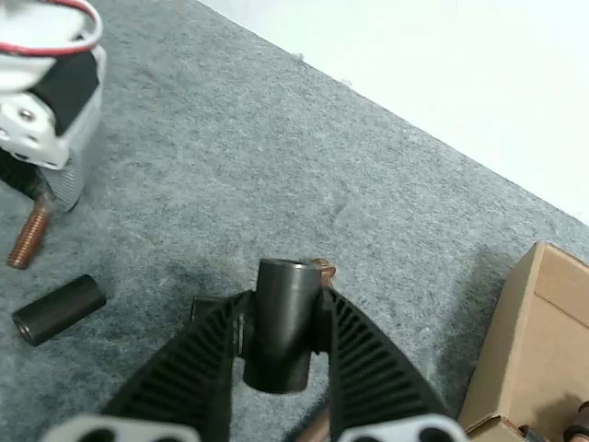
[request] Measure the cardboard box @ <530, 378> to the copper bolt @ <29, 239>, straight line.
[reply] The segment joining the cardboard box @ <530, 378> and the copper bolt @ <29, 239> has a length of 285 mm.
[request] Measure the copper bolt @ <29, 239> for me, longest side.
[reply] The overall length of the copper bolt @ <29, 239> works out to 32 mm.
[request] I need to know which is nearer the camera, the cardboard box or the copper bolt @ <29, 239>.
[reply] Measured from the camera, the closer of the cardboard box and the copper bolt @ <29, 239> is the copper bolt.
